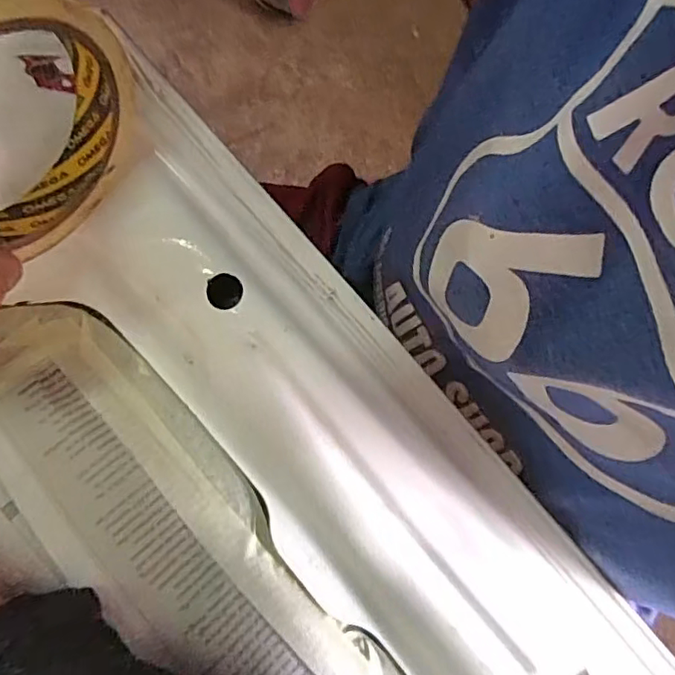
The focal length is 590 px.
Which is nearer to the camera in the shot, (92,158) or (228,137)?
(92,158)

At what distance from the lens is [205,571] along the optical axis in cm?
24.7

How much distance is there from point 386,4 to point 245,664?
0.911 metres

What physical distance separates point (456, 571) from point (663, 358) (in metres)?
0.130

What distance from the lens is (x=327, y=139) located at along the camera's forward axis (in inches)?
31.48

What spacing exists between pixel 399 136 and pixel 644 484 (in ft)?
2.274

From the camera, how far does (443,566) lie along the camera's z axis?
0.796ft

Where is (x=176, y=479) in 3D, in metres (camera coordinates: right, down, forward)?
(-0.069, 0.060, 0.253)

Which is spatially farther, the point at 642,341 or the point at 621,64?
the point at 642,341

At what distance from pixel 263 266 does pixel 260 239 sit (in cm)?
1.3

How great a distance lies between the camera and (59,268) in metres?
0.253

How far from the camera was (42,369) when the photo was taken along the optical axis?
0.832 feet

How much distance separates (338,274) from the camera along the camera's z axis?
0.257 metres

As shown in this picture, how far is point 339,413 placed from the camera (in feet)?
0.805

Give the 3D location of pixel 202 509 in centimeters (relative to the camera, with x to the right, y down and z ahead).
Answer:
(-5.7, 7.2, 25.4)

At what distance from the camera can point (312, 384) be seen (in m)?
0.244

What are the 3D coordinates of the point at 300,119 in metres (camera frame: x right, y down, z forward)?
(-0.052, -0.305, 0.795)

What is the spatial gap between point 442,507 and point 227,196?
160 mm

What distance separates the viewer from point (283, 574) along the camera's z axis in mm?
253

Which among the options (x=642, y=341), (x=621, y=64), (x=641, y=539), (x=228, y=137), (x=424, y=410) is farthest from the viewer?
(x=228, y=137)

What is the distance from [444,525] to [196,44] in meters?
0.771

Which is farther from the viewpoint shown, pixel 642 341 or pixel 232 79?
pixel 232 79

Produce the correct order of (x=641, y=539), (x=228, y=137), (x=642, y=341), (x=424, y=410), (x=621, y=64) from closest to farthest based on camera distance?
(x=621, y=64)
(x=642, y=341)
(x=641, y=539)
(x=424, y=410)
(x=228, y=137)
